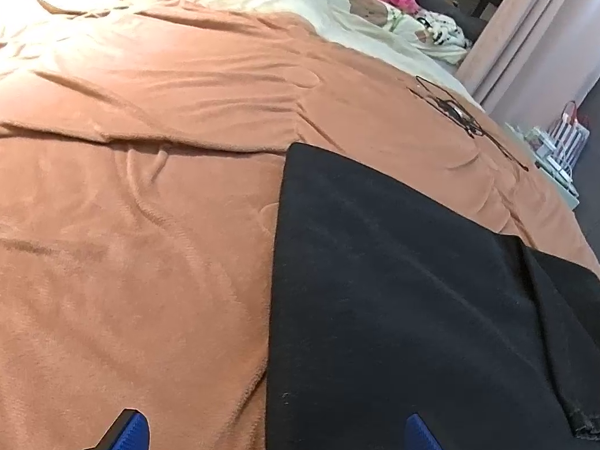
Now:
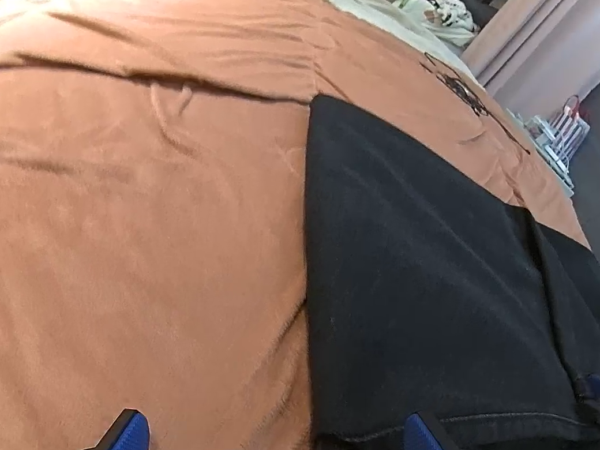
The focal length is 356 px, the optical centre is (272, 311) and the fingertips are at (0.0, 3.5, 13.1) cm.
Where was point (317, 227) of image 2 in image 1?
[280, 292]
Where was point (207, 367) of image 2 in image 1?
[169, 438]
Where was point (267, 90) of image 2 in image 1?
[241, 145]
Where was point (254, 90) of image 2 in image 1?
[226, 146]
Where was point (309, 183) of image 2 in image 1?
[277, 243]
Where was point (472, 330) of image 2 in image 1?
[444, 383]
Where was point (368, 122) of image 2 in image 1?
[343, 167]
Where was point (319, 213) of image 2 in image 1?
[283, 278]
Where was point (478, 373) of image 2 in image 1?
[447, 429]
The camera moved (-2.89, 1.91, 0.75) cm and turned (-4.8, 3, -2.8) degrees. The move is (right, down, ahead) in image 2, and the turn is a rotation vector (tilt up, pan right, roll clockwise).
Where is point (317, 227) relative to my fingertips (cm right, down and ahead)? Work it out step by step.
Same point in image 1: (280, 292)
Lens distortion: small
Without the rotation = (280, 292) rotated by (4.8, -3, 2.8) degrees = (263, 262)
Parallax in x = 263 - 317 = -54 px
Pixels from centre = 263 - 272 = -9 px
Depth = (focal length × move right - pixels from centre × move ahead) / parallax = (356 × (-2.89) - (-9) × 0.75) / (-54) = (-1028.84 - (-6.75)) / (-54) = -1022.09 / (-54) = 18.9 cm
Right of the camera ≈ 2.5 cm
Down from the camera ≈ -4.6 cm
From the fingertips = (right, down, depth) - fingertips = (2.5, -4.6, 18.9) - (0.0, 3.5, 13.1) = (2.5, -8.1, 5.8) cm
Between the fingers? no
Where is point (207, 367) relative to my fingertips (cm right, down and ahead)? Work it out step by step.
Same point in image 1: (169, 438)
Lens distortion: too large to triangulate
Depth ≈ 14.0 cm
Right of the camera = (x - centre x) × depth / focal length = (207 - 272) × 14.0 / 356 = -2.6 cm
Down from the camera = (y - centre y) × depth / focal length = (367 - 311) × 14.0 / 356 = 2.2 cm
From the fingertips = (right, down, depth) - fingertips = (-2.6, 2.2, 14.0) - (0.0, 3.5, 13.1) = (-2.6, -1.3, 0.9) cm
Between the fingers? maybe
